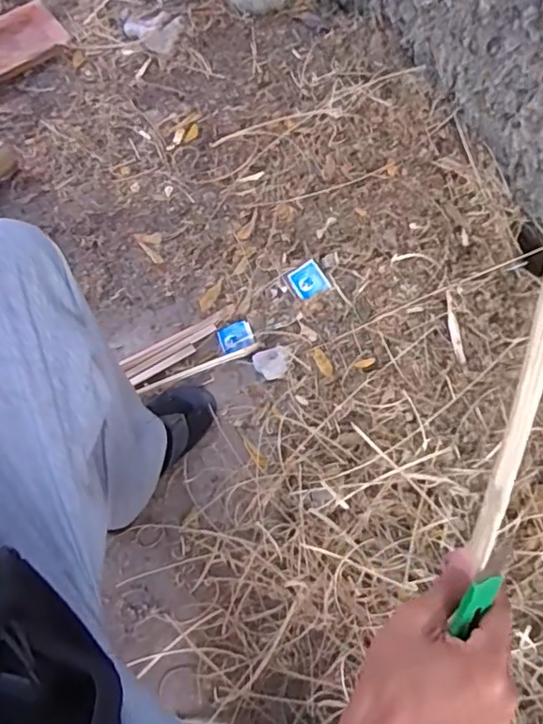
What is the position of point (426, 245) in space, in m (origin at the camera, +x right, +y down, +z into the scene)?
(0.277, -0.206, 1.018)

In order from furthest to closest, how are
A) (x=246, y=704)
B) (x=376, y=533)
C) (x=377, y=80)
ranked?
(x=377, y=80) > (x=376, y=533) > (x=246, y=704)

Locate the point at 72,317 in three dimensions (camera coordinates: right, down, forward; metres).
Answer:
(-0.189, -0.042, 0.544)

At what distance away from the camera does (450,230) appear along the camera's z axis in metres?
1.029

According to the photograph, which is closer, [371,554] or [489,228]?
[371,554]

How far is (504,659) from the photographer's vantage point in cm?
34.4

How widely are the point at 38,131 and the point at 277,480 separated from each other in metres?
0.917

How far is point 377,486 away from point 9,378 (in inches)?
21.83

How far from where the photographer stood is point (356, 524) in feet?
2.786

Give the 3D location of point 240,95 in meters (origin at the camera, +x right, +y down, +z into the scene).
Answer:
(-0.063, -0.547, 1.176)

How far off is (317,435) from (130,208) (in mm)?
594

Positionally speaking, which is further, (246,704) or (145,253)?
(145,253)

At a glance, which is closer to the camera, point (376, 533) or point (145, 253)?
point (376, 533)

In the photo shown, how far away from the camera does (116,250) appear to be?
3.592 feet

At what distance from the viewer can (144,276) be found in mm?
1074

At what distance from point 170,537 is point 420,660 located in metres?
0.559

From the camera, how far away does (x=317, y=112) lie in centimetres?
110.8

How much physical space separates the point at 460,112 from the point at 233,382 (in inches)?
25.96

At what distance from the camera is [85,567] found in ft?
1.689

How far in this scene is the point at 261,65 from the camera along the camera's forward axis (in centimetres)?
117.6

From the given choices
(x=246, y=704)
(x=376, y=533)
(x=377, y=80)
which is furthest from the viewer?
(x=377, y=80)

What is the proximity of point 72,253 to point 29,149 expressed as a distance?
0.300 meters

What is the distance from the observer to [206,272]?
1067mm
